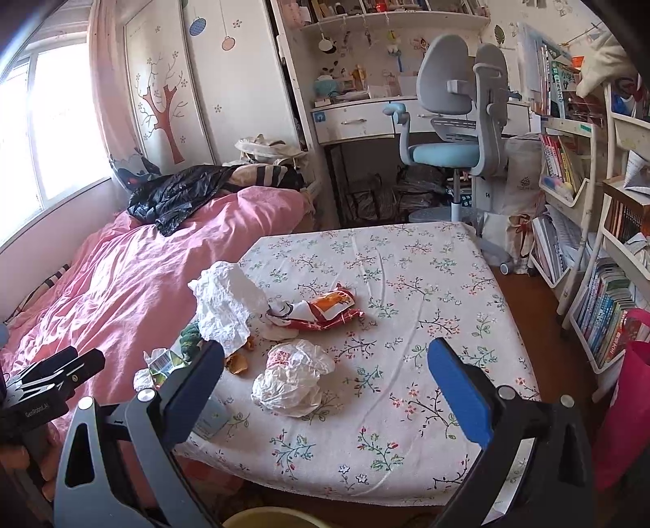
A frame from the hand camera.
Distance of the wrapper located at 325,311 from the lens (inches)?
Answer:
About 12.6in from the camera.
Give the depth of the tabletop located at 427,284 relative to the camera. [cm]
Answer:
It's about 35.4cm away.
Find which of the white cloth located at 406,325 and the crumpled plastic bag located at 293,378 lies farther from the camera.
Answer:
The white cloth, by depth.
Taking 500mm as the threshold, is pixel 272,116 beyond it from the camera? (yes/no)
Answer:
Yes
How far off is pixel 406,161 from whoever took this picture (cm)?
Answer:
The depth is 86.0cm.
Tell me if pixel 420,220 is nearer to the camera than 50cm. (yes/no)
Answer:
No
